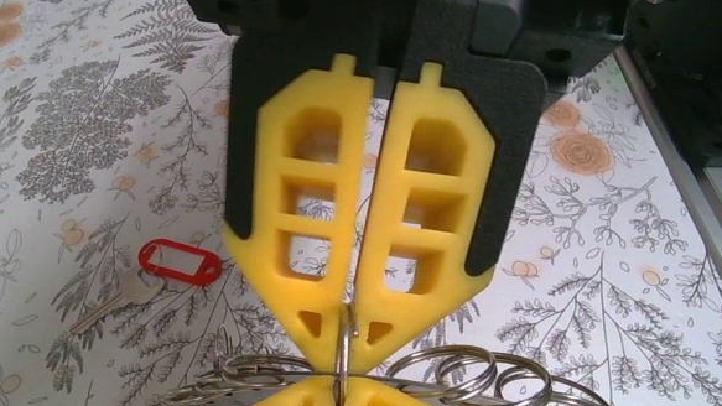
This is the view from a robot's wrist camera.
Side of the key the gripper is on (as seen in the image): right
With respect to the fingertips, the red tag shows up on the left side of the frame.
